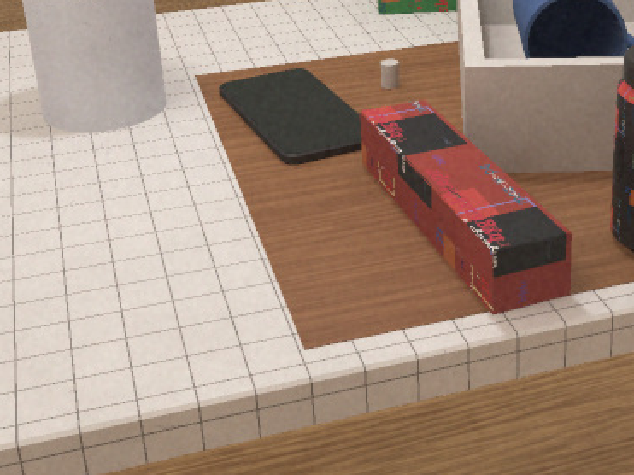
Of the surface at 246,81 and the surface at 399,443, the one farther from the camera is the surface at 399,443.
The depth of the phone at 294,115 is 83 centimetres.
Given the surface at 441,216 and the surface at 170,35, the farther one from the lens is the surface at 170,35.
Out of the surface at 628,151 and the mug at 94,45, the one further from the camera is the mug at 94,45.
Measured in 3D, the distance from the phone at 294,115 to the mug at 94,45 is 15 centimetres.
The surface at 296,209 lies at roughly 73 centimetres from the camera.
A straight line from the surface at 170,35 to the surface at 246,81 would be 16 centimetres long.
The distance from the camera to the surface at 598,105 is 72 centimetres.
